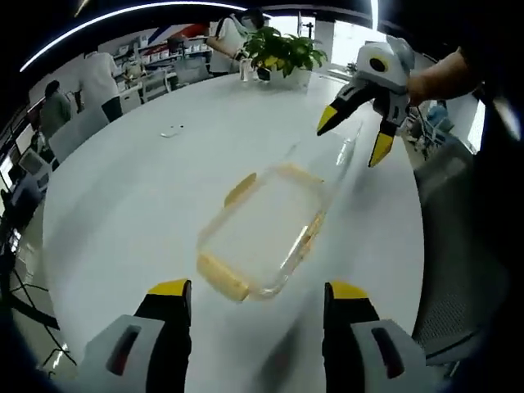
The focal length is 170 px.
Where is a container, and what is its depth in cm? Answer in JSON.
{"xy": [263, 233], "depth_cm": 20.4}
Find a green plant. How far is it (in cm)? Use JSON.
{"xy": [286, 55], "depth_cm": 53.1}
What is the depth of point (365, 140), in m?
0.380
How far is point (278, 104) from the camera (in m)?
0.513
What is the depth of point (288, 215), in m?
0.221
